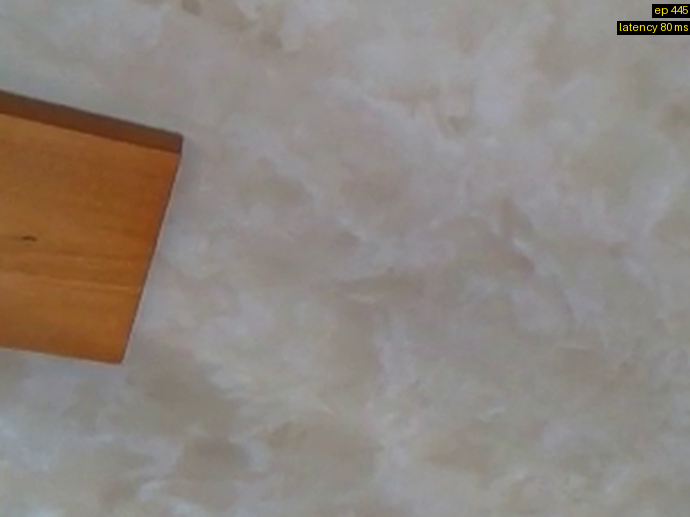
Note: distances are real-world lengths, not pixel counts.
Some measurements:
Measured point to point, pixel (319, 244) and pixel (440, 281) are 68 millimetres apart.
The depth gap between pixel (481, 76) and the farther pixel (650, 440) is 156 millimetres.
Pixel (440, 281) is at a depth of 471 millimetres.
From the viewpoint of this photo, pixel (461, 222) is 451 millimetres away.
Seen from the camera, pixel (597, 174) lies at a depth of 442 millimetres.
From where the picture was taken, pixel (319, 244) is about 450 millimetres away.
